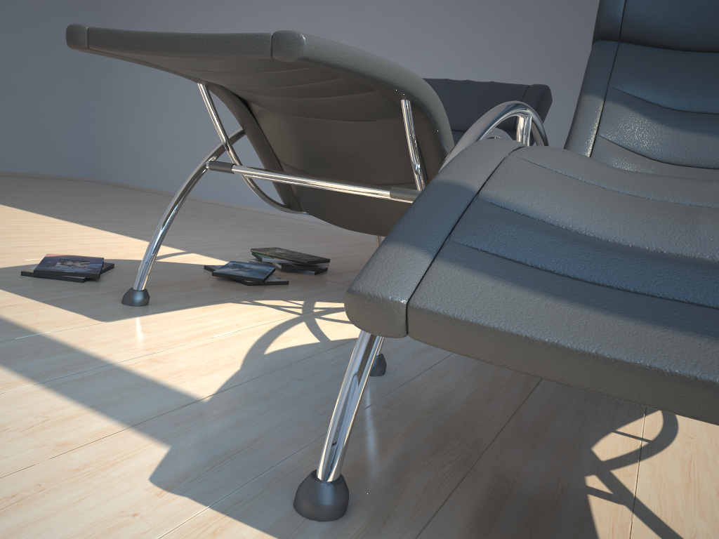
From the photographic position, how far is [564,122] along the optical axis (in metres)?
4.33

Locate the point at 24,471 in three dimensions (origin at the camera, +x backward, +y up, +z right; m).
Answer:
(-0.84, -0.27, -0.45)

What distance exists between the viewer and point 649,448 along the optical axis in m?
1.24

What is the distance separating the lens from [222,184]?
5.68 m

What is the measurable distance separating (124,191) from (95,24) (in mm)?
1793

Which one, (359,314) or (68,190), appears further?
(68,190)

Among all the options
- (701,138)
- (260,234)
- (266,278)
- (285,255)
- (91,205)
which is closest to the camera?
(701,138)

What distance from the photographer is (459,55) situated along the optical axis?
15.2ft

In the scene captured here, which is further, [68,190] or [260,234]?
[68,190]

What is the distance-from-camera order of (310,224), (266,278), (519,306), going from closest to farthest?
1. (519,306)
2. (266,278)
3. (310,224)

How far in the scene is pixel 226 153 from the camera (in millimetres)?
5637

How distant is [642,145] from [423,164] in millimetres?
602

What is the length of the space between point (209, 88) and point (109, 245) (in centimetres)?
119

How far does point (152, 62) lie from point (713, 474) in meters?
1.40

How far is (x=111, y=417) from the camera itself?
1.04 metres

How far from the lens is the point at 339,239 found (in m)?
4.23

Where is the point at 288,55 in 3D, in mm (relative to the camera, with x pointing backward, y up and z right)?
(-1116, 383, -128)

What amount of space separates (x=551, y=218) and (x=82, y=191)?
16.9 feet

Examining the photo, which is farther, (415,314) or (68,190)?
(68,190)

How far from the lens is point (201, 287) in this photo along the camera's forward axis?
2.14 m

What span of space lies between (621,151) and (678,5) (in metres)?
0.56

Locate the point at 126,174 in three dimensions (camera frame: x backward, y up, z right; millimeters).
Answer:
(-6206, 948, -2327)

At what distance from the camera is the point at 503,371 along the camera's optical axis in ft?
5.36
